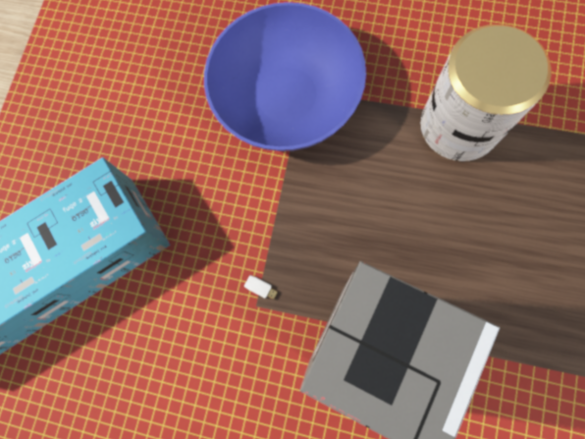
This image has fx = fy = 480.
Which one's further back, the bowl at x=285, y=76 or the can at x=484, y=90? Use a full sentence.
Between the bowl at x=285, y=76 and the can at x=484, y=90, the more distant from the lens is the bowl.
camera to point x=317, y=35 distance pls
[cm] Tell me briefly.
Point x=317, y=35 is at a depth of 46.7 centimetres.
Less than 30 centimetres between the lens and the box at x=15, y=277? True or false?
false
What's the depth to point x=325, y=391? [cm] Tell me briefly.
The z-distance from the camera to point x=325, y=391 is 22.4 centimetres.
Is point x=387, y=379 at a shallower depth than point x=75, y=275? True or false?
true
